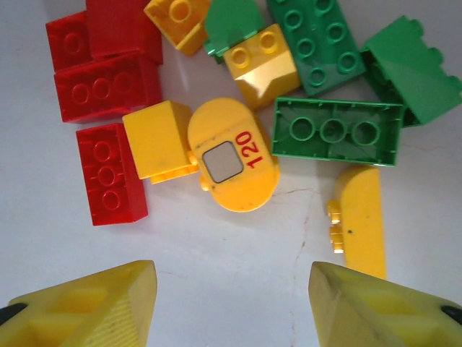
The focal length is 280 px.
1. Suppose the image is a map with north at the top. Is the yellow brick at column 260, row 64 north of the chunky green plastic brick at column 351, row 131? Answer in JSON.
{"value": "yes"}
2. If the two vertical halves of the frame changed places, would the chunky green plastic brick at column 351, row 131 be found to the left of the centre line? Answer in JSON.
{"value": "yes"}
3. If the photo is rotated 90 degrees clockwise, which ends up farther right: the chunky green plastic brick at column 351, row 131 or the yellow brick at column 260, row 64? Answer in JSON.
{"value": "the yellow brick"}
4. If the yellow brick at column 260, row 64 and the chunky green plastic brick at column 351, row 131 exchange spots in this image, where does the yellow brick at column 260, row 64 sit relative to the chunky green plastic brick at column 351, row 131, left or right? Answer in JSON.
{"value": "right"}
